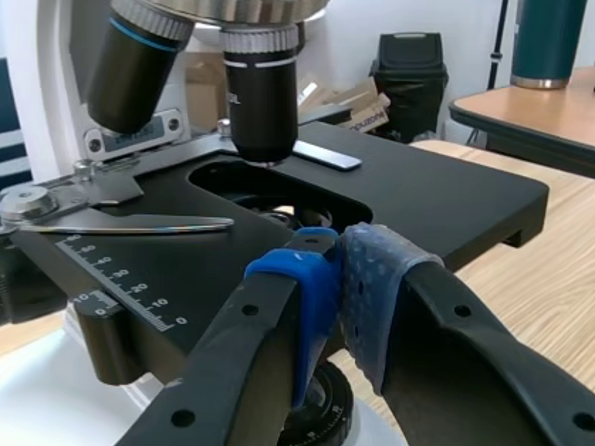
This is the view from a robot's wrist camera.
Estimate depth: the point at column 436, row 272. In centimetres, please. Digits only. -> 10.5
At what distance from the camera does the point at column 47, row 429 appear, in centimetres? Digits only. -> 26.0
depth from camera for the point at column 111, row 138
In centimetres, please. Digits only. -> 23.7
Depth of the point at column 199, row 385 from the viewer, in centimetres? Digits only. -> 7.4
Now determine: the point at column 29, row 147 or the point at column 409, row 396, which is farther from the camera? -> point at column 29, row 147
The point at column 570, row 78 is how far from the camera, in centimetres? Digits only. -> 104.6
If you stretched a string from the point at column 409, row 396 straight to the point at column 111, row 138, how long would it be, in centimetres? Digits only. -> 18.0
